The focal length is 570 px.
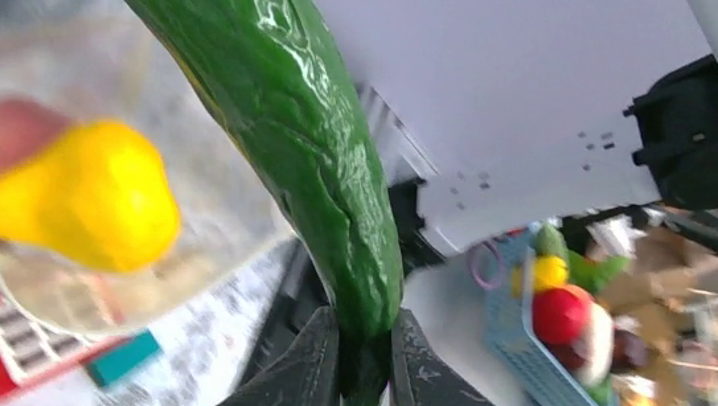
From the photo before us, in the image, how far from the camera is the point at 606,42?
2.374 ft

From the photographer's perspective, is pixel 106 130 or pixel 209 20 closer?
pixel 209 20

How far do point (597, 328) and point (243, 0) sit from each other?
0.845 meters

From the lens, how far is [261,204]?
59.1 cm

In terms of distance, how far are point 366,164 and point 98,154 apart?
0.194m

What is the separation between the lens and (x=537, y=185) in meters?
0.469

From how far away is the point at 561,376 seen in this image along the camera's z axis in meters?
0.814

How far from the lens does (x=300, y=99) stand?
100 millimetres

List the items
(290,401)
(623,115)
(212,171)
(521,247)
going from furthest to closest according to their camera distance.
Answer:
(521,247), (212,171), (623,115), (290,401)

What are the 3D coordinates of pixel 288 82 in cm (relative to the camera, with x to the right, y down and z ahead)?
(-1.2, -2.0, 9.9)

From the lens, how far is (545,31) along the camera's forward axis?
0.731 meters

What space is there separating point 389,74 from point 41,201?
0.616m

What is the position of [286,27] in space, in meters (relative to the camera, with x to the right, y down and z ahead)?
(-0.012, -0.029, 0.096)

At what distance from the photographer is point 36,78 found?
0.458 m

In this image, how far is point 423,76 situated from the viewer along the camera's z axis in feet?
2.662

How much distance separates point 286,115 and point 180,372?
40.7cm

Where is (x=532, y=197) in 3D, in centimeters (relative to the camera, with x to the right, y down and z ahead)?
(14.5, -0.4, 47.3)

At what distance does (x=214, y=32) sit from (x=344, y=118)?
0.027 metres

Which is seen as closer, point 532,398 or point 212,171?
point 212,171

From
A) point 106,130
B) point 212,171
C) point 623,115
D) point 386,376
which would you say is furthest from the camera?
point 212,171

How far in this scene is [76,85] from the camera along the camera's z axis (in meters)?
0.482

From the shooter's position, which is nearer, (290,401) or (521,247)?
(290,401)
